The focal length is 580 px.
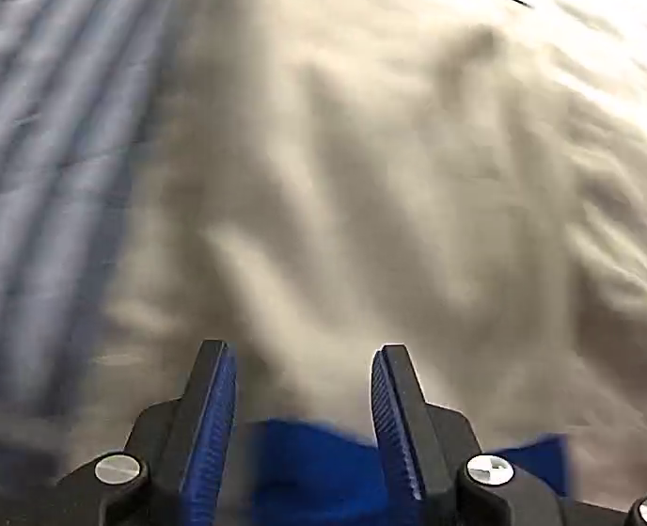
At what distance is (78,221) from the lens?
17.6 cm

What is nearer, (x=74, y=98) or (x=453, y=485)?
(x=453, y=485)

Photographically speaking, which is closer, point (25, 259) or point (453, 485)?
point (453, 485)

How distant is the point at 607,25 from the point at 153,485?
422 mm

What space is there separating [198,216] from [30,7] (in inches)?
5.01

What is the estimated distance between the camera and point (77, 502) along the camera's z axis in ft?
0.230

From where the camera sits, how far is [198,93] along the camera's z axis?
0.219 metres

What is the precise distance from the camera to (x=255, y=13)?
233 millimetres

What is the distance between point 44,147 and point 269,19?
0.372 feet

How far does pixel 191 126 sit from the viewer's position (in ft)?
0.698

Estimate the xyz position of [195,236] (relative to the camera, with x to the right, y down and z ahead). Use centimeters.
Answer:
(-4.3, -0.9, 19.3)

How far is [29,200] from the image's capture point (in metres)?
0.174

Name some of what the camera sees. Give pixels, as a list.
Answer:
- beige jacket (391, 147)
- blue hem band (316, 495)

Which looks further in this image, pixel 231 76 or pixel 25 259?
pixel 231 76

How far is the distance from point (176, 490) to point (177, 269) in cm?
11.8

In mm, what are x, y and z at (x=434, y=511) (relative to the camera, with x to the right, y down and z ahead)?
(16, 35, 75)

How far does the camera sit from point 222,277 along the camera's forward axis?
185 millimetres

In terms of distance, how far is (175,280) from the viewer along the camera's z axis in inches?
7.20
